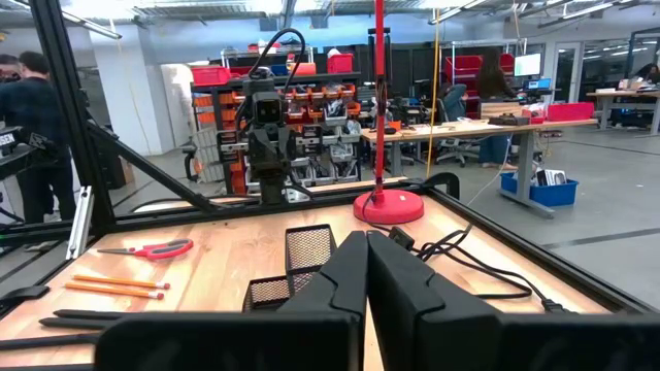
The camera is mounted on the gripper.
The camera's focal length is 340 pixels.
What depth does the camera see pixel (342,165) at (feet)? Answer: The depth of pixel (342,165) is 7.5 ft.
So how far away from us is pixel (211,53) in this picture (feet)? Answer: Looking through the camera, pixel (211,53) is about 15.2 ft away.
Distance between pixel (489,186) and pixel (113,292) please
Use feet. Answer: The estimated distance from pixel (113,292) to pixel (489,186) is 11.0 ft.
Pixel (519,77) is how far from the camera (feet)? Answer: From the viewpoint of this photo, pixel (519,77) is 12.5 ft away.
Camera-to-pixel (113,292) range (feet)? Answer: From where the picture was taken, pixel (113,292) is about 1.6 ft away.
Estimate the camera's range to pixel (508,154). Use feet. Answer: The range from the camera to pixel (508,154) is 11.7 ft.
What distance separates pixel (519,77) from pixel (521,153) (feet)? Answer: Pixel (519,77) and pixel (521,153) are 5.4 ft apart.
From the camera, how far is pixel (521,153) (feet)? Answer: From the viewpoint of this photo, pixel (521,153) is 8.7 ft away.
